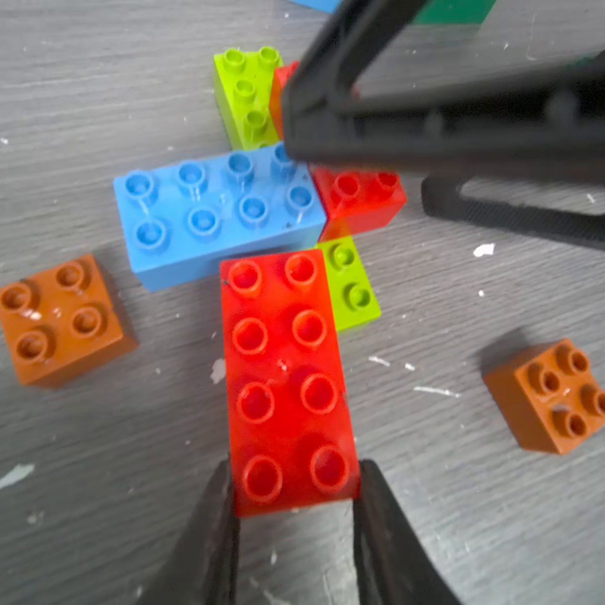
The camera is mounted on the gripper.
<question>If I poke the right side of the lime green brick at [350, 291], as seen in the image, does it move closer to the blue brick at [209, 210]?</question>
<answer>yes</answer>
<question>Rotate this picture by 180°. Which side is the lime green brick at [350, 291] on relative to the blue brick at [209, 210], left or right?</question>
<answer>left</answer>
<question>If the orange-brown square brick at [65, 333] and the red lego brick at [293, 444] were packed in a box in reverse order from how the photo shows them, which side would the orange-brown square brick at [65, 333] be on, left or right?</question>
<answer>right</answer>
<question>Sliding the camera sideways to centre the orange-brown square brick at [65, 333], which way should it move, right or left?</question>
<answer>left</answer>
